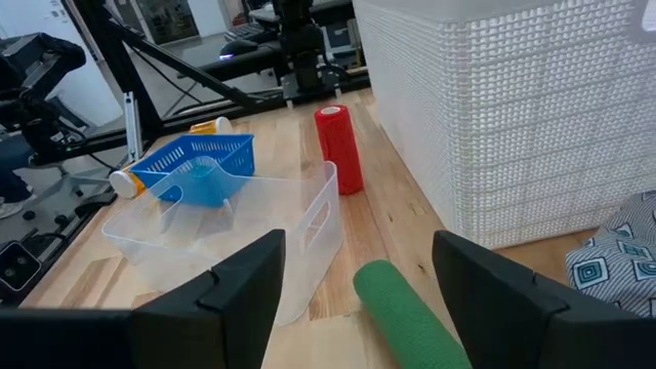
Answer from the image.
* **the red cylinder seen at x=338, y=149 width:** 3.9 centimetres.
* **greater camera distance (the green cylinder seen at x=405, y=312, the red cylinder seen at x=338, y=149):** The red cylinder.
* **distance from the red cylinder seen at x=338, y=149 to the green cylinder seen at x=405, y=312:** 19.9 centimetres.
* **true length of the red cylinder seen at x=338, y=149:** 10.5 centimetres.
